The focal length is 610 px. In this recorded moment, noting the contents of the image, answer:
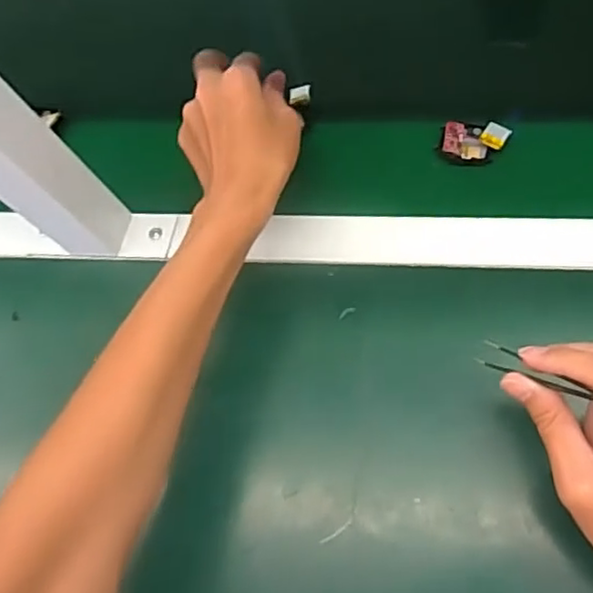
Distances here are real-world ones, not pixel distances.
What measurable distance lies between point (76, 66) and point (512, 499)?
66.9 centimetres

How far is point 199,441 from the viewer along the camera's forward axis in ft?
1.653

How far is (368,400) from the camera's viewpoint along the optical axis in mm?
437

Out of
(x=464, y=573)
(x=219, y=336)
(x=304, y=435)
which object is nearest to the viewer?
(x=464, y=573)

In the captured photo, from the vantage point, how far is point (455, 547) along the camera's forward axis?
1.299ft

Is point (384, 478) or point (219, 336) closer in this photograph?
point (384, 478)

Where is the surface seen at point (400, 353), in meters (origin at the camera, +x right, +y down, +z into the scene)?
(0.076, 0.038, 0.442)

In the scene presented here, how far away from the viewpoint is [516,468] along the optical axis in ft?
1.307

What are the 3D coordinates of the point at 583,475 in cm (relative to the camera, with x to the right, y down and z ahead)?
(14.3, 8.7, 30.6)

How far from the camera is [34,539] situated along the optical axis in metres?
0.333

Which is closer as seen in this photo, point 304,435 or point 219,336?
point 304,435

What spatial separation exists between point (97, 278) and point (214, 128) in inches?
10.18

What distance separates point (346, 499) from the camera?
420mm

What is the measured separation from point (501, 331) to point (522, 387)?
10.8cm

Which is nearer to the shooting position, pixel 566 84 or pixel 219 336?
pixel 219 336

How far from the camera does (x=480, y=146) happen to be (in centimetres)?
47.4

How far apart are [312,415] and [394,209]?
16.8 centimetres

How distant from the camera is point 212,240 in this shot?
15.48 inches

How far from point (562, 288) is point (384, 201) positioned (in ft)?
0.504

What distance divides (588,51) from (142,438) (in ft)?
4.387

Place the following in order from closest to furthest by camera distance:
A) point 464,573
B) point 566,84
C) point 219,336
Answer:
point 464,573
point 219,336
point 566,84

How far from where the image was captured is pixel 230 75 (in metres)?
0.431

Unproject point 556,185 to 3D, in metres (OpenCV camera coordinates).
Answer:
(0.210, -0.088, 0.461)
